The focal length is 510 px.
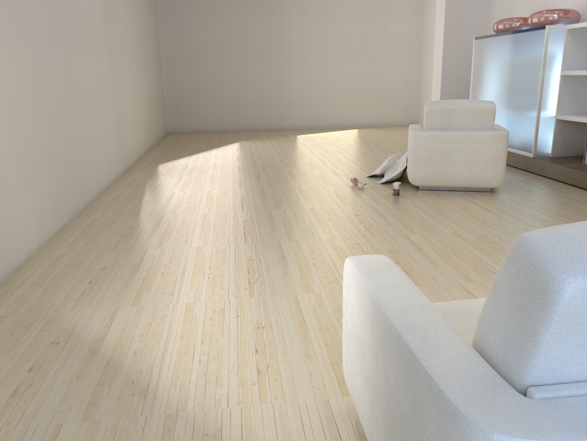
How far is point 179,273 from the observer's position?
9.81 ft

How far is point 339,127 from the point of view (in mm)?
11053

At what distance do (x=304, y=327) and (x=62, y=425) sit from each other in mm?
1046

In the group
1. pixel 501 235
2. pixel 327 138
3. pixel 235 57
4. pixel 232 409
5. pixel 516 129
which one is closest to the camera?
pixel 232 409

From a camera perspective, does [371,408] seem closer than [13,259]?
Yes

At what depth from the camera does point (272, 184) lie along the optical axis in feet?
17.7

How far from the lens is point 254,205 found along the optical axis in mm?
4535

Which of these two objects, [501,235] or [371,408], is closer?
[371,408]

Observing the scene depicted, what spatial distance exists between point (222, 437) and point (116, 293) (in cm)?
135

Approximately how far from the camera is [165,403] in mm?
1787

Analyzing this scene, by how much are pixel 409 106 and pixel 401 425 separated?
421 inches

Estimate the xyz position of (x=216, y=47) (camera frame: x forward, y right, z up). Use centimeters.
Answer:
(1032, -155, 351)

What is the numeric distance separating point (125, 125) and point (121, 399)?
525 cm

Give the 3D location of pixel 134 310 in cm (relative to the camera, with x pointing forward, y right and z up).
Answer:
(251, -79, -45)

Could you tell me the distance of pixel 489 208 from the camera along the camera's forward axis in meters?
4.25

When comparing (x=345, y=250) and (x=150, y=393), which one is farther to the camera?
(x=345, y=250)

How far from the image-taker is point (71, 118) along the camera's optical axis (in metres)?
4.32

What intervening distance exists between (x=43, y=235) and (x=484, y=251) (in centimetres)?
298

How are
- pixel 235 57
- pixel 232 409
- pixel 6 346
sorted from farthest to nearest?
pixel 235 57
pixel 6 346
pixel 232 409

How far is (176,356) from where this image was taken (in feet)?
6.87

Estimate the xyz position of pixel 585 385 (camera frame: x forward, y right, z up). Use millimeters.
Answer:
(875, 503, -283)

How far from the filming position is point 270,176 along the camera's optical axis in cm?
583

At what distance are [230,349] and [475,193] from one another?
343 centimetres
